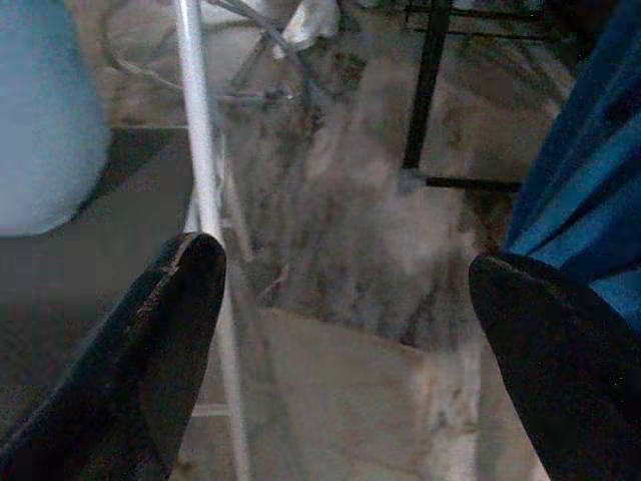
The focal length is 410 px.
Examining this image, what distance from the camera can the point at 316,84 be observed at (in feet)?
3.093

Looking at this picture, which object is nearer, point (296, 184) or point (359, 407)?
point (359, 407)

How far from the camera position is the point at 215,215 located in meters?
0.399

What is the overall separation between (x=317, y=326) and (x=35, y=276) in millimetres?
486

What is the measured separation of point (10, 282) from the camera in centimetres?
32.8

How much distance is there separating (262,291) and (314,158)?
13.92 inches

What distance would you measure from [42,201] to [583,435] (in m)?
0.376

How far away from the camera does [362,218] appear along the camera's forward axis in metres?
0.875

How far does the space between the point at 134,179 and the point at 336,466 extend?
505 millimetres

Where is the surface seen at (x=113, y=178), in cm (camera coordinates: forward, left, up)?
(40.1, 20.8, 6.0)

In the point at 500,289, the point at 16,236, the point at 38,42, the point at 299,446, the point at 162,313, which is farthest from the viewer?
the point at 299,446

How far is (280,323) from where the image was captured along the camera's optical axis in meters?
0.744

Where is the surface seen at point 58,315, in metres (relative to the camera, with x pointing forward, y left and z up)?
(0.316, 0.207, -0.059)

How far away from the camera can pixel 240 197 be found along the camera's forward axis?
2.896 ft

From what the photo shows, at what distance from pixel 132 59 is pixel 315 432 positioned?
1041 millimetres

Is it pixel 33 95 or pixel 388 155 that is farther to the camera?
pixel 388 155

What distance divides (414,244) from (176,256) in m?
0.801

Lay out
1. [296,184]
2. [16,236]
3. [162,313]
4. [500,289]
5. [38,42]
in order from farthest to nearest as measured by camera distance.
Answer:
[296,184]
[16,236]
[38,42]
[500,289]
[162,313]

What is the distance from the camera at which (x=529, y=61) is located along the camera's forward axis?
49.08 inches

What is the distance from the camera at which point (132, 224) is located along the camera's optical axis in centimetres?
37.1

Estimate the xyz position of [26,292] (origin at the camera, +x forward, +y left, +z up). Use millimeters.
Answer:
(324, 238, -42)

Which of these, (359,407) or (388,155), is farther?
(388,155)

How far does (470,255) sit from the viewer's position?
2.771 ft
